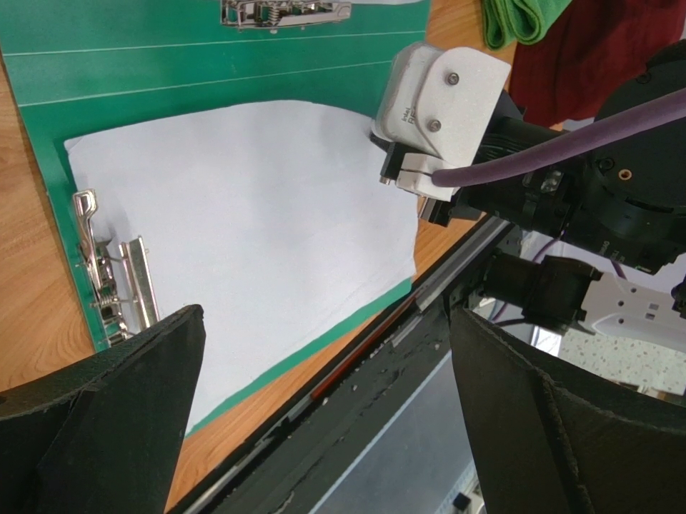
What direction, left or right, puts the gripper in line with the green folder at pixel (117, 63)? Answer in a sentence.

To center on the green folder at pixel (117, 63), the arm must translate left.

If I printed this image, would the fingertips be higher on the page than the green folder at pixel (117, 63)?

No.

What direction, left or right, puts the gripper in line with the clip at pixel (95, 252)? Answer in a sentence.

To center on the clip at pixel (95, 252), the arm must translate left.

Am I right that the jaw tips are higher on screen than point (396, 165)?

No.

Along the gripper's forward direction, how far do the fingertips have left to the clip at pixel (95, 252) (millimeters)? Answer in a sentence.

Looking down the gripper's axis, the fingertips are behind the clip at pixel (95, 252) by 80 millimeters.

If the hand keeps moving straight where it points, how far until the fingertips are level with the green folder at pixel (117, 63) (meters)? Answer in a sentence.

In the gripper's forward direction, the gap from the tips to the green folder at pixel (117, 63) measures 0.140 meters.

